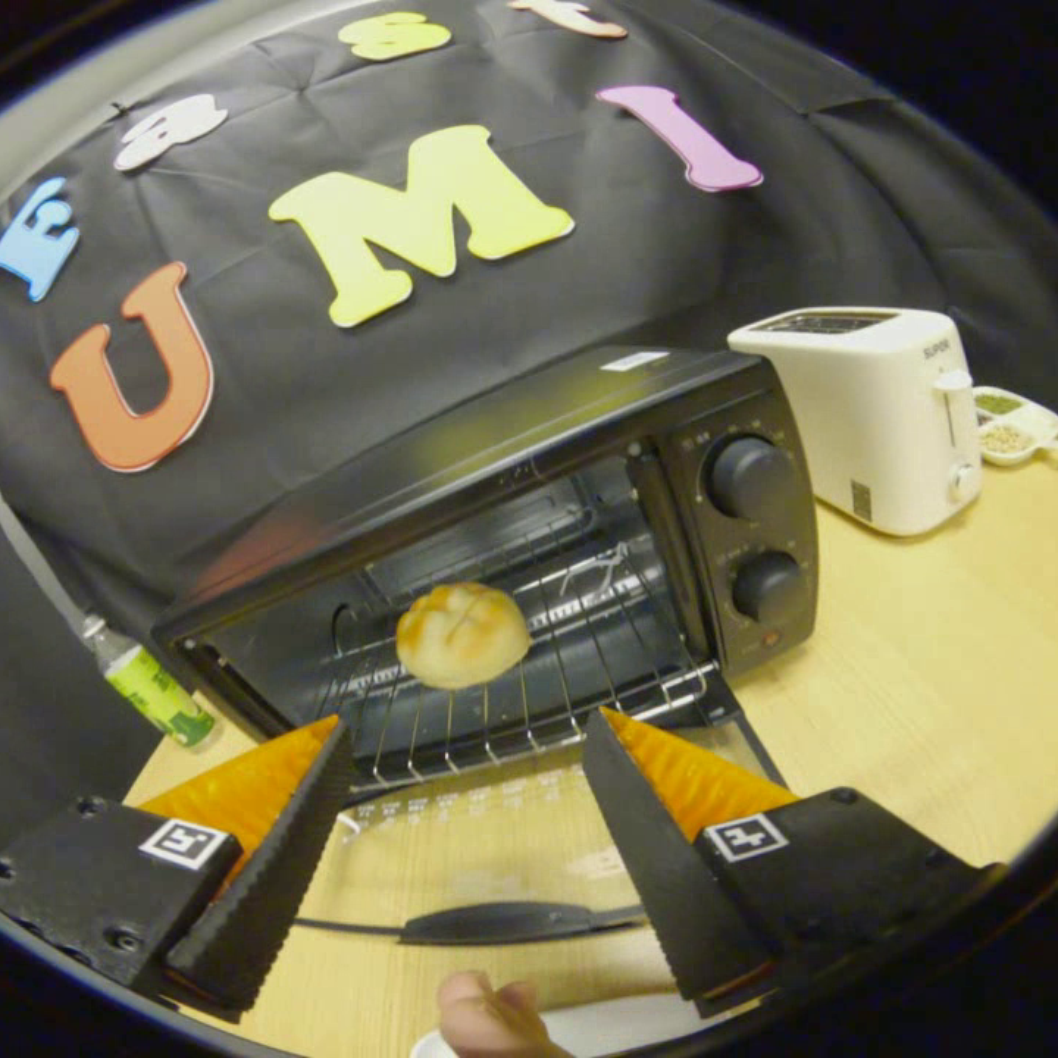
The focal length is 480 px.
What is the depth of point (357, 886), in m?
0.210
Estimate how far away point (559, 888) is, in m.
0.170
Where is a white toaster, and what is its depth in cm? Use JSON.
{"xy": [857, 428], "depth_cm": 22.3}
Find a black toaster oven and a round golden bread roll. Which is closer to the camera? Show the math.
Black toaster oven: at (569, 509), depth ≈ 39.6 cm
Round golden bread roll: at (465, 641), depth ≈ 22.0 cm
Compare the depths: 22.0 < 39.6
Closer to the camera: round golden bread roll
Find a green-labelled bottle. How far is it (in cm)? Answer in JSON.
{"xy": [132, 670], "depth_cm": 37.5}
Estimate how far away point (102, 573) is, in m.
0.648
